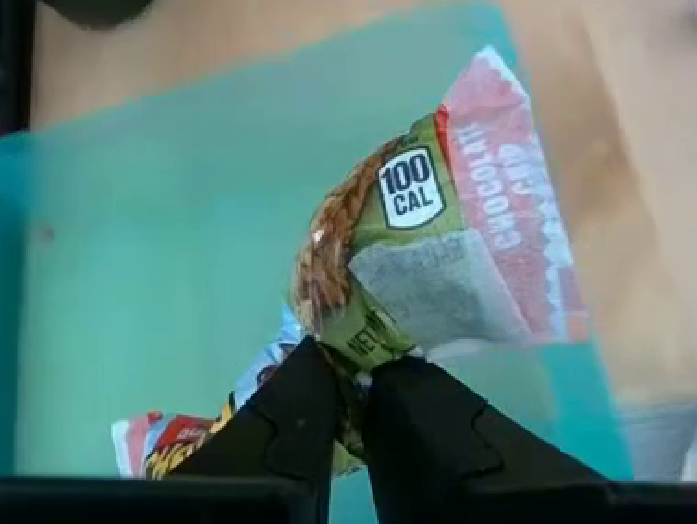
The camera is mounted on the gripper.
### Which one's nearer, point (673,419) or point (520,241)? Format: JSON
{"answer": "point (520,241)"}

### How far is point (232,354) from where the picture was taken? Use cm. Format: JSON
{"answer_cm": 25.3}

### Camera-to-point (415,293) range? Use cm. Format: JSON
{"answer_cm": 9.0}

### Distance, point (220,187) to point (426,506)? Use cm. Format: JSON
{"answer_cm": 23.1}

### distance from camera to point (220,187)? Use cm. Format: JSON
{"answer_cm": 27.7}

